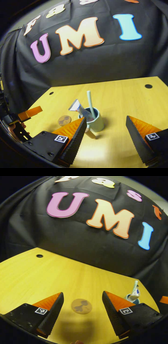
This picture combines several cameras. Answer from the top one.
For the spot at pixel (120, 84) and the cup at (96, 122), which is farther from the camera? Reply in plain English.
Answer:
Given the spot at pixel (120, 84) and the cup at (96, 122), the farther one from the lens is the spot at pixel (120, 84).
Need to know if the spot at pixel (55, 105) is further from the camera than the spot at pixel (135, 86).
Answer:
Yes
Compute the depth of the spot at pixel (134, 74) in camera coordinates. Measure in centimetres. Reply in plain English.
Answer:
The spot at pixel (134, 74) sits 53.7 centimetres from the camera.
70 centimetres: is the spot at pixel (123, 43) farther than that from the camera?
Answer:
No
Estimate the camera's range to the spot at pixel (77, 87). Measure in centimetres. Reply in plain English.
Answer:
Judging by eye, the spot at pixel (77, 87) is 70.4 centimetres from the camera.
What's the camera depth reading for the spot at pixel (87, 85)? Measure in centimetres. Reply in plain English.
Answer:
The spot at pixel (87, 85) lies at roughly 68.4 centimetres from the camera.
